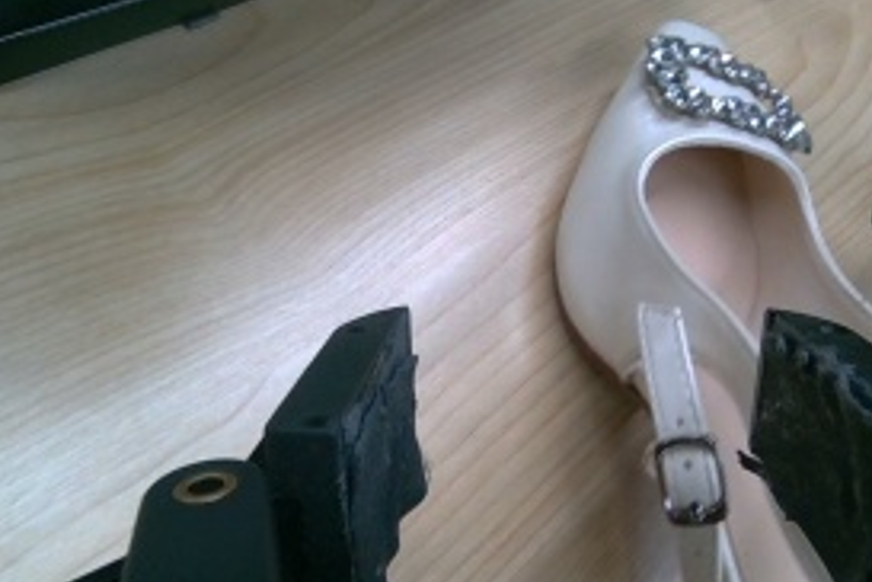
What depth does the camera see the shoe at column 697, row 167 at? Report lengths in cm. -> 22.6cm
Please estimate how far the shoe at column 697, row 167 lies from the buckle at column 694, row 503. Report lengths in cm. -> 14.3cm
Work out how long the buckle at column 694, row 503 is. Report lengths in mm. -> 15mm
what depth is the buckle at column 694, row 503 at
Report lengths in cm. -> 11.5cm
